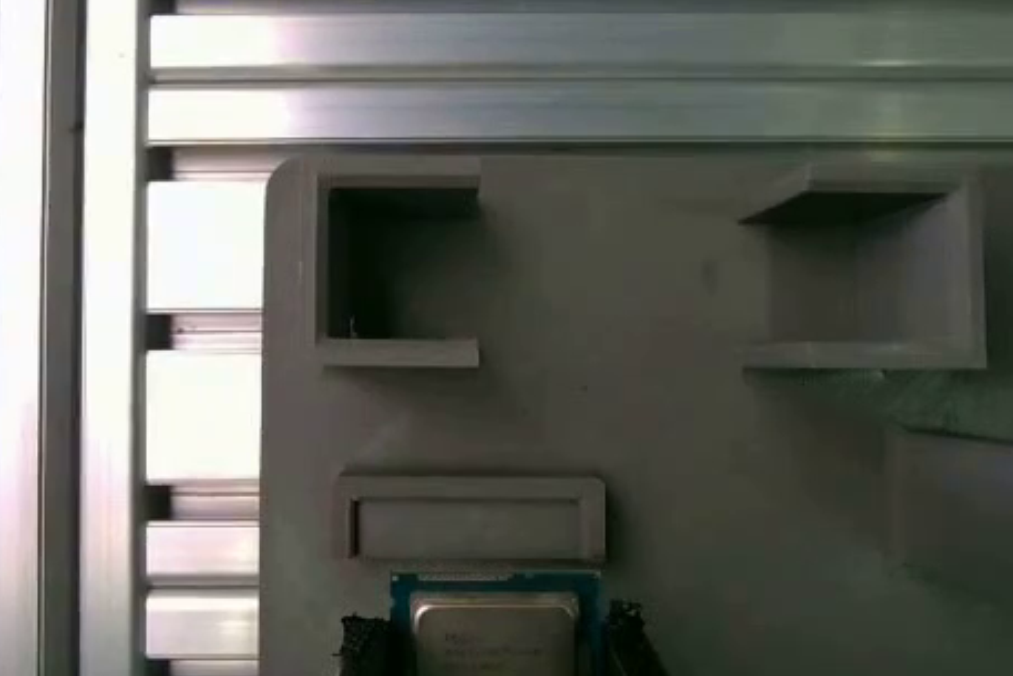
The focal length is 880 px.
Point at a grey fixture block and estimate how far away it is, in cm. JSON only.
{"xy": [872, 242], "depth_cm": 19.1}
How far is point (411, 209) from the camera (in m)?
0.188
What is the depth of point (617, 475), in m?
0.198
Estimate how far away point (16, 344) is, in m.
0.203
